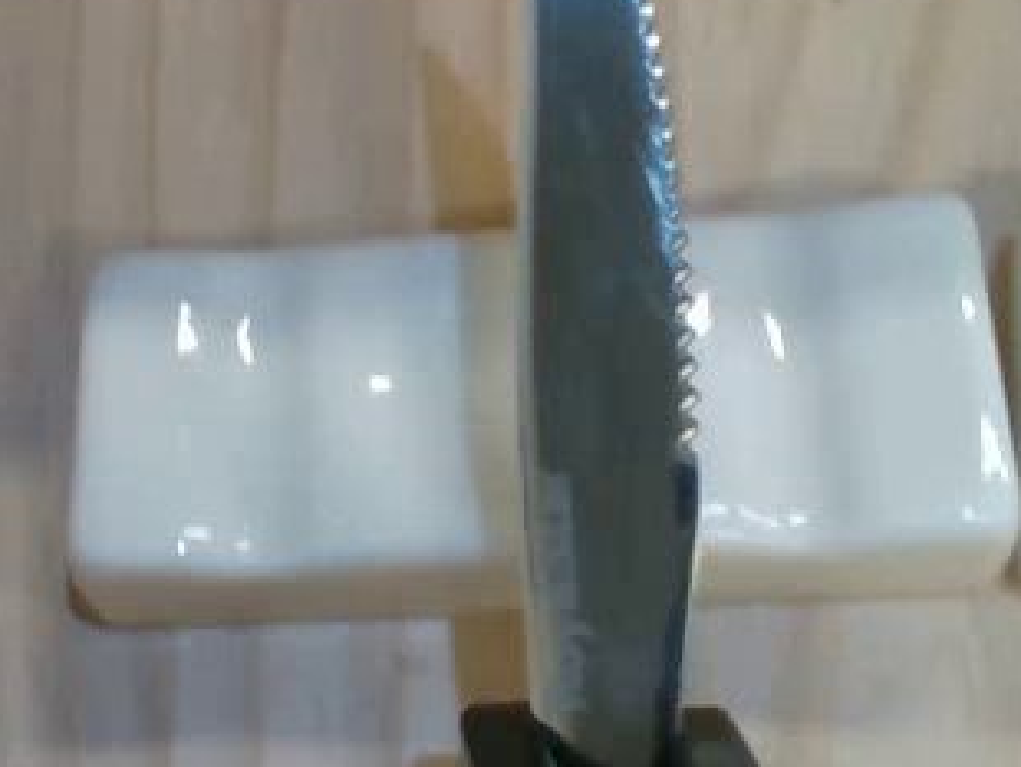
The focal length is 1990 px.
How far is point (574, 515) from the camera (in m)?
0.17
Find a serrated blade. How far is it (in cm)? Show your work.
Location: (607, 360)
Opposite edges: (522, 260), (680, 255)
Size in the image = sqrt((680 - 522)^2 + (260 - 255)^2) = 158 px
Physical size ≈ 1.3 cm
Distance = focal length * physical size / size in the image = 1990 * 1.3 / 158 = 16.4 cm
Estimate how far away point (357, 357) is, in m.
0.23
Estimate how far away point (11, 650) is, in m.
0.25
